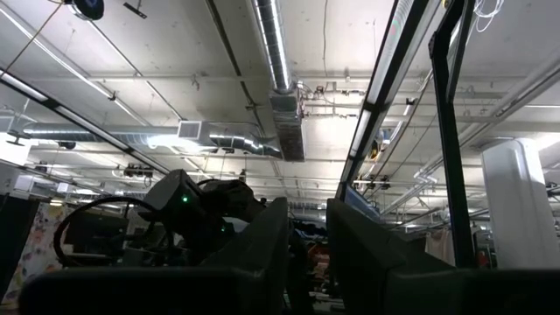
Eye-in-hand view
The surface at (208, 112) lies at a distance from the surface at (492, 157) of about 11.0 feet.
Along the camera's viewing axis, the surface at (302, 87) is 8.6 feet out.
Of the surface at (54, 159) and the surface at (492, 157), the more distant from the viewpoint is the surface at (54, 159).
Measured from the camera, the surface at (117, 73) is 8.4 feet away.
Measured in 3D, the distance from the surface at (117, 73) to the surface at (302, 87) is 5.6 feet.
The depth at the surface at (149, 107) is 10.0 feet.
In this image, the depth of the surface at (208, 112) is roughly 10.3 feet.
